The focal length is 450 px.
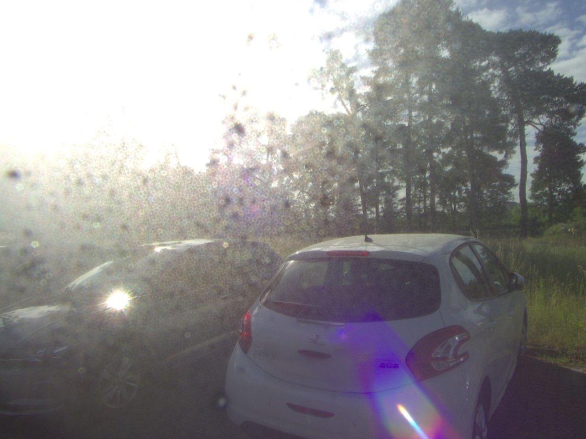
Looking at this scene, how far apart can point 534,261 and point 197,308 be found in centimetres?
790

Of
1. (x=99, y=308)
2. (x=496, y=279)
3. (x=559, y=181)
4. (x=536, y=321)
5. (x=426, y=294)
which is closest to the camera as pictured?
(x=426, y=294)

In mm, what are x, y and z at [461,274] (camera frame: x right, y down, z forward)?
(1090, 343, 2900)

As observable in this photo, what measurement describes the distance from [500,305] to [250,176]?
5877cm

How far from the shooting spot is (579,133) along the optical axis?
135 ft

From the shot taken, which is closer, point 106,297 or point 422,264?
point 422,264

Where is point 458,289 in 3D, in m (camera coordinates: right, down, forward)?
(1.01, 0.41, 2.72)

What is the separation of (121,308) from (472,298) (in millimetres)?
2927

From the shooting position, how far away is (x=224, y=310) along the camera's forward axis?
4864 mm

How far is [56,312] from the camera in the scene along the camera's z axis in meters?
3.82

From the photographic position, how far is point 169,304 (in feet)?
14.1

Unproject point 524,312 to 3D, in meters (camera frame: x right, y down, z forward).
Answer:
(2.27, 0.88, 4.39)

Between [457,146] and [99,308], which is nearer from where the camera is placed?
[99,308]

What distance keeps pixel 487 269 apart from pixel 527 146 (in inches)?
1698

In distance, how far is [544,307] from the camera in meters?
5.98

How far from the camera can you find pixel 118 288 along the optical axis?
4.47 m

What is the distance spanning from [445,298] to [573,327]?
4191 mm

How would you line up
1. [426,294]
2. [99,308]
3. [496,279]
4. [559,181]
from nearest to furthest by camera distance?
1. [426,294]
2. [496,279]
3. [99,308]
4. [559,181]

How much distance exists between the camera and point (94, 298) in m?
4.15

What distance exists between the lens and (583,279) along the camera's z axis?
8852 millimetres

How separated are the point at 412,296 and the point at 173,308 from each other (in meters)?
2.59

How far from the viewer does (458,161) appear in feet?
171

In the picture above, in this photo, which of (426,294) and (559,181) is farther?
(559,181)
